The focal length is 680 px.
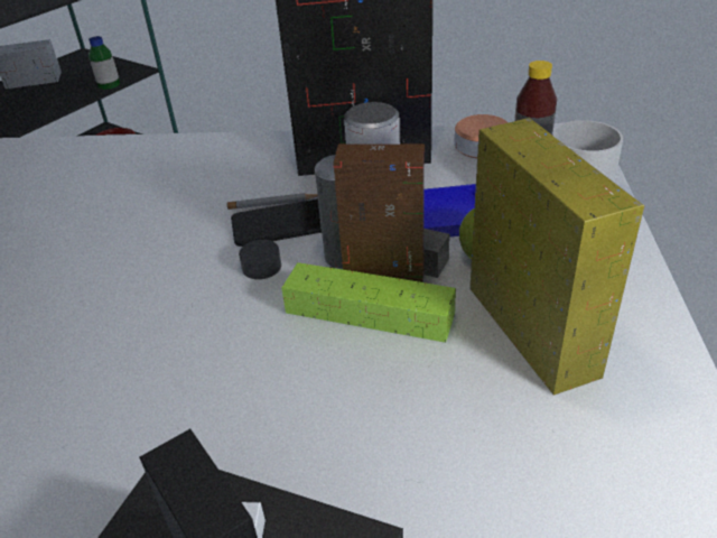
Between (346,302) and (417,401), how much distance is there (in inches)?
5.35

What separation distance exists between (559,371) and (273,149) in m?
0.618

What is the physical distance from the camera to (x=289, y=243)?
2.903ft

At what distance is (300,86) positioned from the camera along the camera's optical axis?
93.1 centimetres

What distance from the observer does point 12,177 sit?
1.064 meters

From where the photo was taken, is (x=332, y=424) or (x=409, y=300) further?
(x=409, y=300)

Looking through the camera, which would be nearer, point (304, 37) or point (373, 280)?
point (373, 280)

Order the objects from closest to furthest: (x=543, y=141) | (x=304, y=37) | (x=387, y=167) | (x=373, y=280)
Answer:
(x=543, y=141) → (x=387, y=167) → (x=373, y=280) → (x=304, y=37)

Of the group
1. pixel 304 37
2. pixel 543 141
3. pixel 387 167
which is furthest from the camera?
pixel 304 37

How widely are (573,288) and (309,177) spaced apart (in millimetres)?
524

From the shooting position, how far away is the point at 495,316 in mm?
744

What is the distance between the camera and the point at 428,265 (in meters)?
0.806

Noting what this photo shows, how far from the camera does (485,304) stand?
0.761 m

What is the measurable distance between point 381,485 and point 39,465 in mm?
318

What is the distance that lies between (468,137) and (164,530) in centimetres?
71.4

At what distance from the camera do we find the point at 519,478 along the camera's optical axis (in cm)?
59.5

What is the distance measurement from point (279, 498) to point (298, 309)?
0.955 feet

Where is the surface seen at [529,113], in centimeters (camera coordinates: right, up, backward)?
(22.9, 20.8, -91.9)

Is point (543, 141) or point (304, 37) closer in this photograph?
point (543, 141)

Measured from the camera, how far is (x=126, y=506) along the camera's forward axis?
19.97 inches

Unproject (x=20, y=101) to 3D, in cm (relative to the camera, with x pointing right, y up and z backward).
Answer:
(-78.6, 39.0, -159.2)

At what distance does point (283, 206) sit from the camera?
3.081 ft

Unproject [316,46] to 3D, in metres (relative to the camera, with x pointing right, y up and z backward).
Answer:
(-0.055, 0.292, -0.899)
